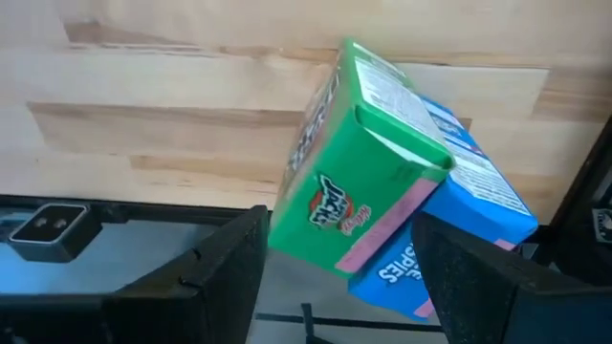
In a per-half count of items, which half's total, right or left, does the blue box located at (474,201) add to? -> right
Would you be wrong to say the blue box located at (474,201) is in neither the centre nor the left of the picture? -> no
